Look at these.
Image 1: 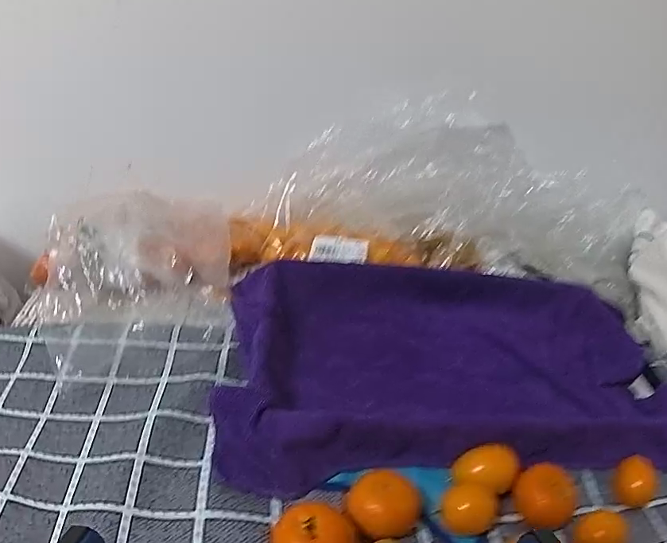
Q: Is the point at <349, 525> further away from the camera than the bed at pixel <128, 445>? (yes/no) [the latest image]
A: no
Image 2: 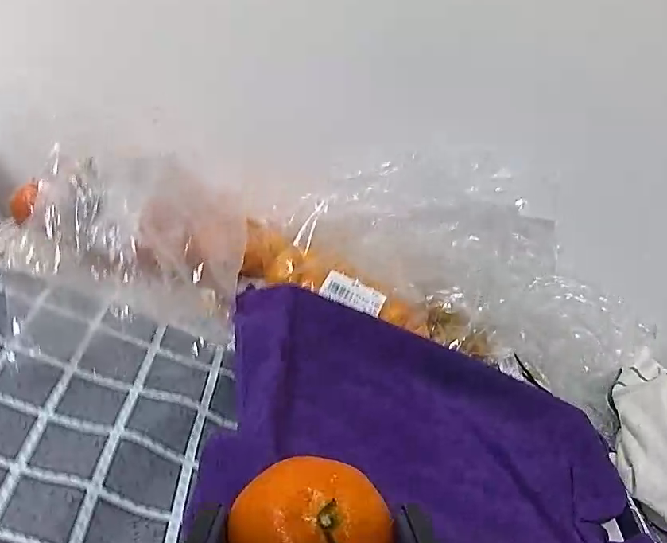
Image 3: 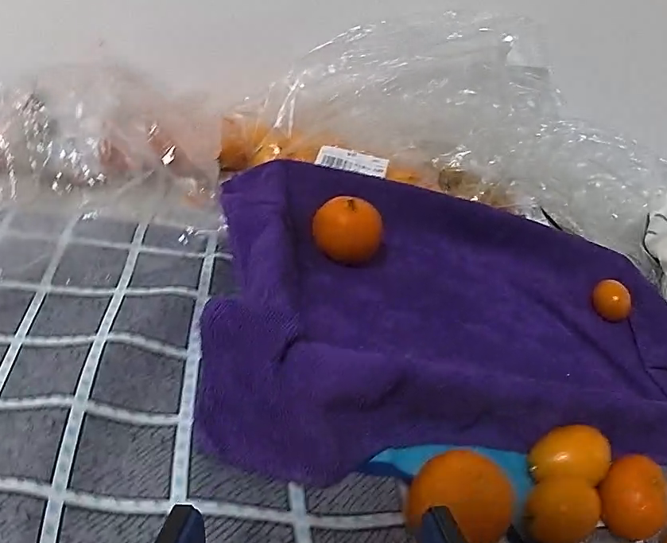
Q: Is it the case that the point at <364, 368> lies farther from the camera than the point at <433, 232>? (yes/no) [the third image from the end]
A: no
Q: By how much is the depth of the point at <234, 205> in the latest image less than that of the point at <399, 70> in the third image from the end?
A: 26.0 centimetres
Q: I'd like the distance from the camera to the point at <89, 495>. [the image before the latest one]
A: approximately 19.1 centimetres
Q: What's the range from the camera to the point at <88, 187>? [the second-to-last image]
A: approximately 33.6 centimetres
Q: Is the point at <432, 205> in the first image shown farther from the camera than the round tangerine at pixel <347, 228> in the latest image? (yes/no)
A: yes
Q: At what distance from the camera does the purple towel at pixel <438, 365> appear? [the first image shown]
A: approximately 37.6 centimetres
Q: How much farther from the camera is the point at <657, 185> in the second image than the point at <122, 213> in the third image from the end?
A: 9.4 centimetres
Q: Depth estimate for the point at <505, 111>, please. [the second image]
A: approximately 49.5 centimetres
